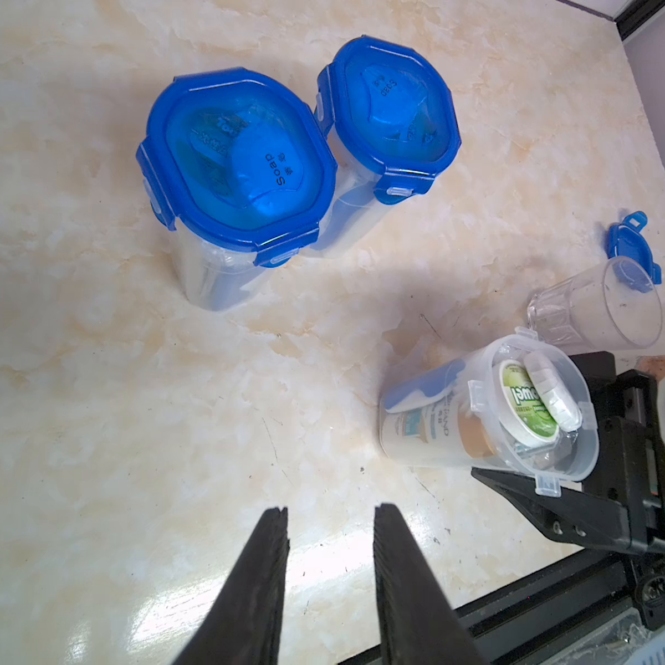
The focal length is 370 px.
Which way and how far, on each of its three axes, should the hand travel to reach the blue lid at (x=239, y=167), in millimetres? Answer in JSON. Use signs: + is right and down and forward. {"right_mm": -39, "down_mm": -70, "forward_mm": 114}
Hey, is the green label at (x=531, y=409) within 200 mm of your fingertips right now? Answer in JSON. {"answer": true}
